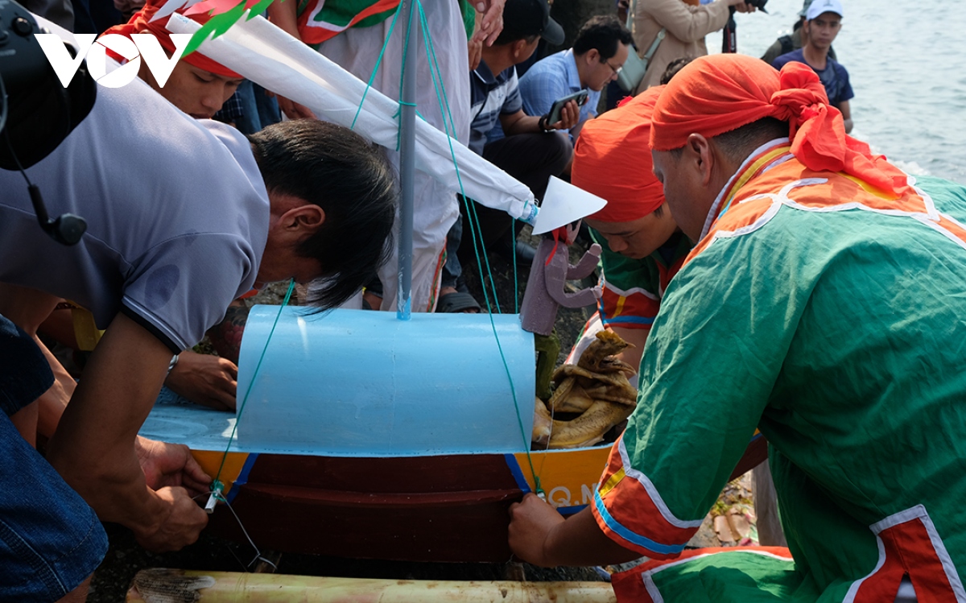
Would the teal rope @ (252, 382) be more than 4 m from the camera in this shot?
no
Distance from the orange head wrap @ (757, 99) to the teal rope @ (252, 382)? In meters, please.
about 0.83 m
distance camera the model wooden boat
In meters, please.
about 1.73 m
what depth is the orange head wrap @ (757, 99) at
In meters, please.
about 1.48 m
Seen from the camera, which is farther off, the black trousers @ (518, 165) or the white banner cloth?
the black trousers
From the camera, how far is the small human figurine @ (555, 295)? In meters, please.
about 1.81 m
